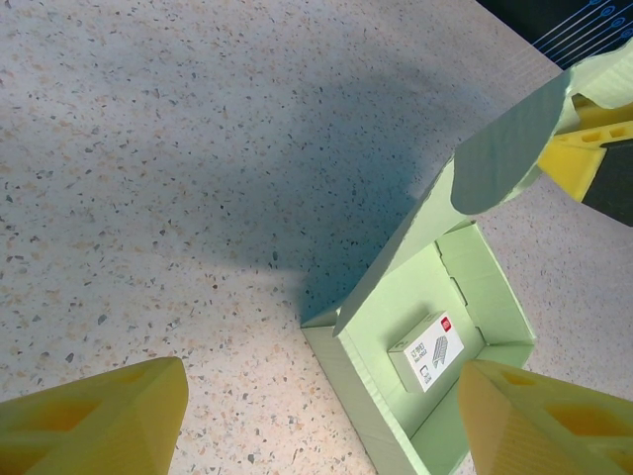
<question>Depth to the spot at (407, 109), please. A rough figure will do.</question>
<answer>Approximately 35cm</answer>
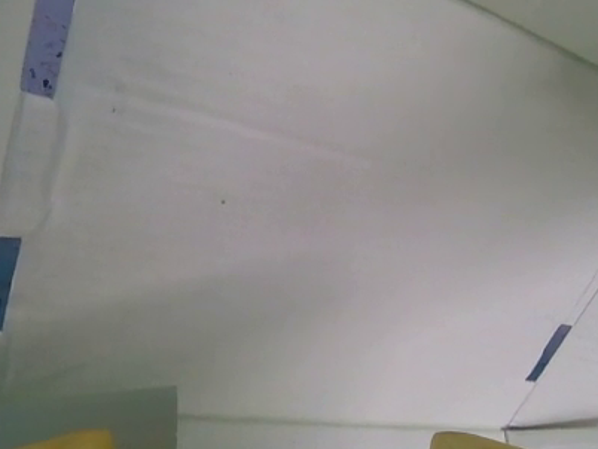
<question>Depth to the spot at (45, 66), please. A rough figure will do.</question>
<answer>Approximately 8cm</answer>
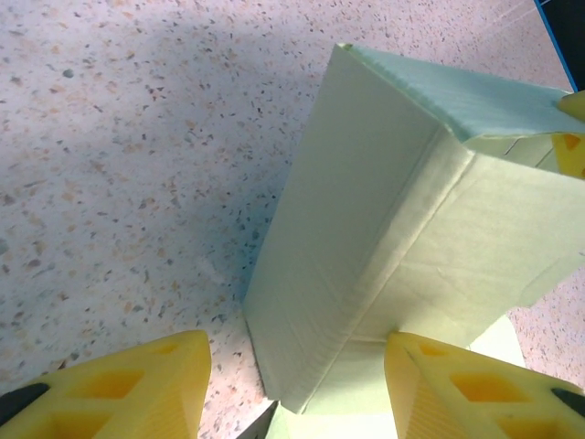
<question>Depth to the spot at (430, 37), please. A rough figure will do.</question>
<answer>Approximately 28cm</answer>
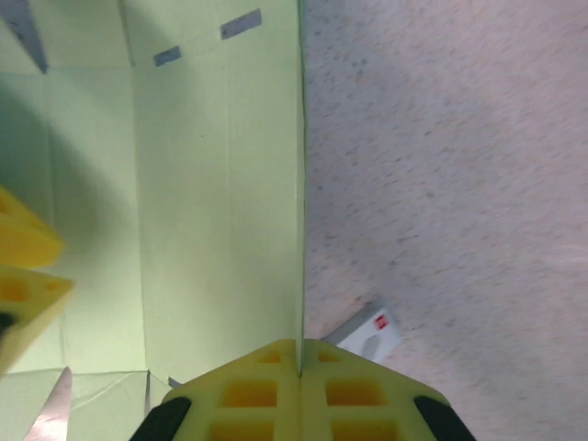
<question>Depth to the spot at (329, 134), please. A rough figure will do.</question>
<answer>Approximately 24cm</answer>
